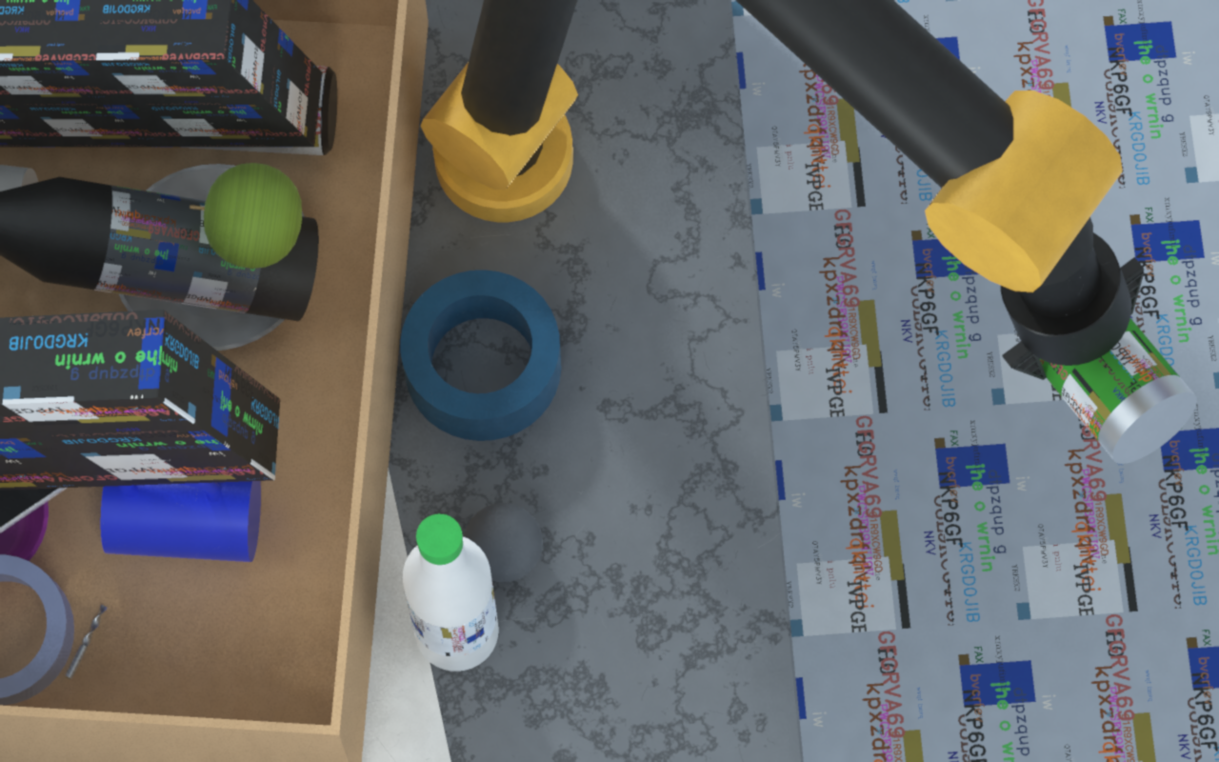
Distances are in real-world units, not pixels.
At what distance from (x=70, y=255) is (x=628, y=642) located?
18.95 inches

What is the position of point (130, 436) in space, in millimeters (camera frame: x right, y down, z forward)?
(-317, 37, 2341)

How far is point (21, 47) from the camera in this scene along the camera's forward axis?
2429 mm

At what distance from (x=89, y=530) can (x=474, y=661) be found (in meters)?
0.299

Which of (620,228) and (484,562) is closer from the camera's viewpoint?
(484,562)

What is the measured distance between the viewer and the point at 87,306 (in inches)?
103.17

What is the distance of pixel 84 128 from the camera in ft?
8.420

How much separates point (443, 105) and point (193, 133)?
0.182m

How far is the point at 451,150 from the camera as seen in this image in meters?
2.575

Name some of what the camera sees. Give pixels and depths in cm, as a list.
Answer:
- bottle (449, 596): 237.8 cm

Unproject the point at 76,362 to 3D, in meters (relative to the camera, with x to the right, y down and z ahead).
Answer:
(-0.342, -0.012, 2.270)

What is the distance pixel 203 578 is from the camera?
2.549 meters

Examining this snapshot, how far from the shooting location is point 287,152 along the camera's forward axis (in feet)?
8.639

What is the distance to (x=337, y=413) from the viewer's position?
2.590 m

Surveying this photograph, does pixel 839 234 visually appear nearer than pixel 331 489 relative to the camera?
No

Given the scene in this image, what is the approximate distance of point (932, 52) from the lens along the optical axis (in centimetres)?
201.0

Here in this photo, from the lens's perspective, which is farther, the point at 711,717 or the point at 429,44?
the point at 429,44

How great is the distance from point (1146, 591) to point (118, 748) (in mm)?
1265
